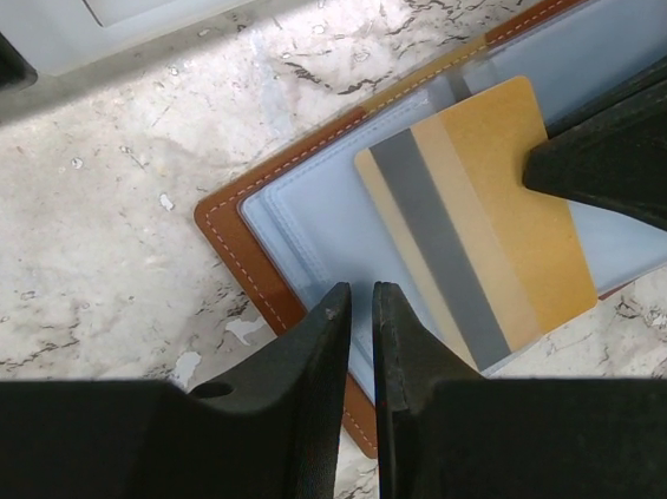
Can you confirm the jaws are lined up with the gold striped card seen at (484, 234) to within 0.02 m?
no
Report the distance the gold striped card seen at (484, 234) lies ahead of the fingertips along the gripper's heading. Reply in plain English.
Something like 0.019 m.
